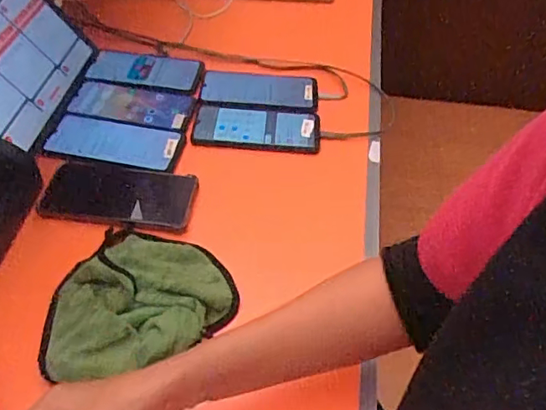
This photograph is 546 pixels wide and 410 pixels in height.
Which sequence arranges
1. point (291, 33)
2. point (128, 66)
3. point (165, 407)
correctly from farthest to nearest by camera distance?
point (291, 33) → point (128, 66) → point (165, 407)

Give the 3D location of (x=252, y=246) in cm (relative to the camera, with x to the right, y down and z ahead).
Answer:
(-2.6, 5.3, 67.0)

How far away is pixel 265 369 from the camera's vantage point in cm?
40.1

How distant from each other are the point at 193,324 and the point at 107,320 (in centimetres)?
7.7

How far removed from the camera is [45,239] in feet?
1.79

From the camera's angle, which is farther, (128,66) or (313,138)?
(128,66)

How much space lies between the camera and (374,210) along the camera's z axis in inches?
26.62

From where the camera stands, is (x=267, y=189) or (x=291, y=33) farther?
(x=291, y=33)

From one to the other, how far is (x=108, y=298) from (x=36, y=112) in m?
0.29

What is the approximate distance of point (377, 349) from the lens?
0.42 m

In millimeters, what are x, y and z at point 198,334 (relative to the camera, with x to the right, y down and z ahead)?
(-67, 116, 471)

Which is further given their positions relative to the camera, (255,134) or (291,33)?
(291,33)

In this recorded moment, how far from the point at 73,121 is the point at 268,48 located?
22.71 inches

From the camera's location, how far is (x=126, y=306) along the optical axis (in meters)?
0.49

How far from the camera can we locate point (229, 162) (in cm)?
65.2

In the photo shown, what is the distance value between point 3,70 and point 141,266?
1.048ft

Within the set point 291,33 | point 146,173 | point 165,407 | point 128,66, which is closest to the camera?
point 165,407

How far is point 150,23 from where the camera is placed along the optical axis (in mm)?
1025

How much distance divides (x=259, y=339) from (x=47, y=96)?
1.513 ft

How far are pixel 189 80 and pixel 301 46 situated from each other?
17.93 inches

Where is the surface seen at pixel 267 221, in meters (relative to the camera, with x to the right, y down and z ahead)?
(-0.007, 0.021, 0.669)

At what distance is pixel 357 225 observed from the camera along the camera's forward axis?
0.68 meters

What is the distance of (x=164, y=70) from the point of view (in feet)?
2.53
